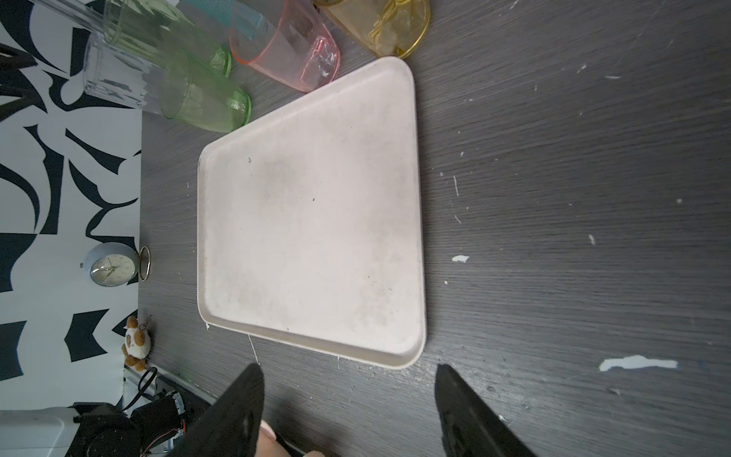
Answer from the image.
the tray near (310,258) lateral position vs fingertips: Left 5.3 centimeters.
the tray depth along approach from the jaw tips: 19.2 centimeters.
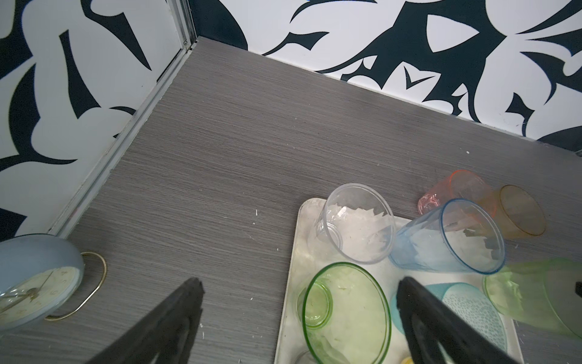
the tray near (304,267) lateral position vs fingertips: Right 1.3 centimeters.
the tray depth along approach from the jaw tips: 15.9 centimeters.
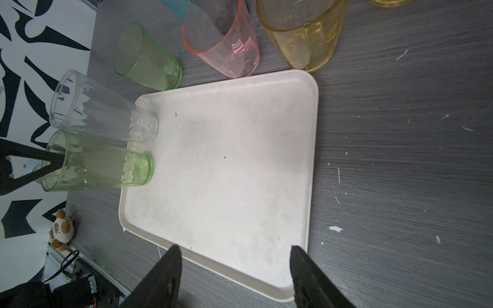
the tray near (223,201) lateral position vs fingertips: Left 2.6 centimeters.
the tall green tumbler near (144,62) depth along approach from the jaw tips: 23.7 centimeters.
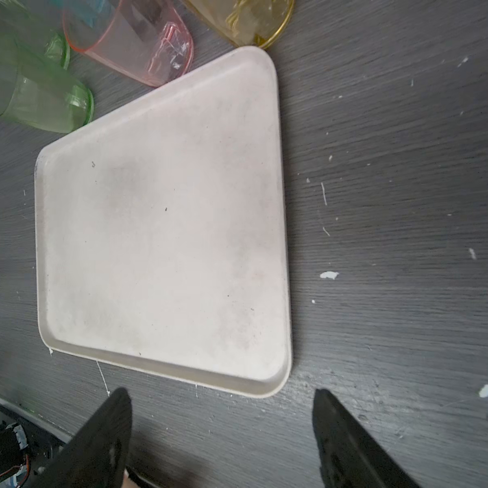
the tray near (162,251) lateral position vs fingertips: Left 7.1 centimeters.
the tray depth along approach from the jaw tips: 19.1 centimeters.
